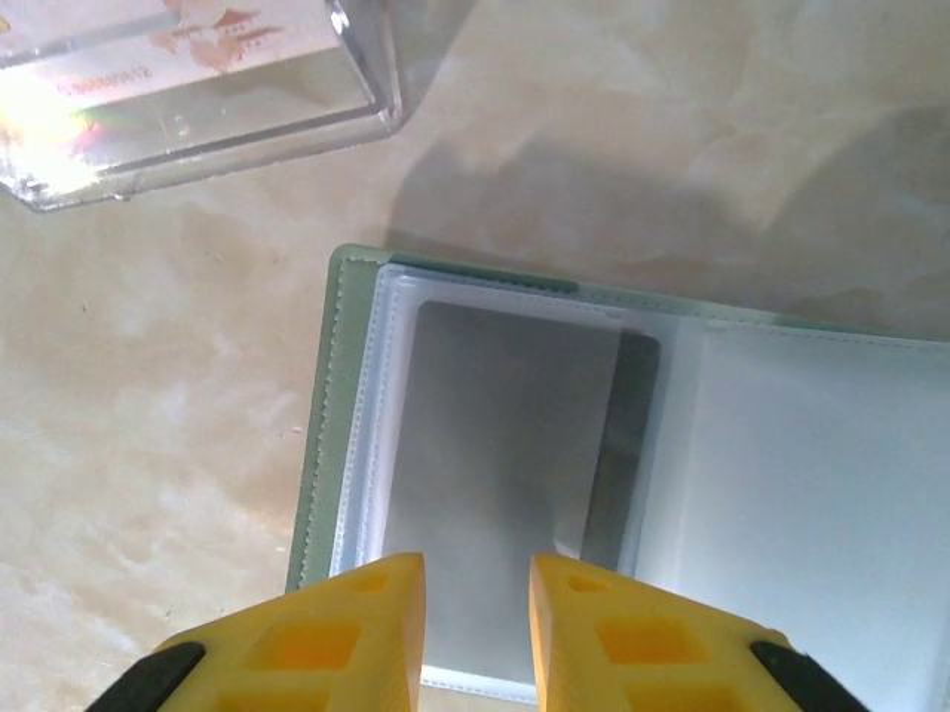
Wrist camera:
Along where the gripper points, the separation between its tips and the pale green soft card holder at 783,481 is 3.2 centimeters.
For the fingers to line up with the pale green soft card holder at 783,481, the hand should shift 6.5 centimeters right.
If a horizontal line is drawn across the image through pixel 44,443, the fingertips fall below it.
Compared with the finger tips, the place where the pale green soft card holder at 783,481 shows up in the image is higher.
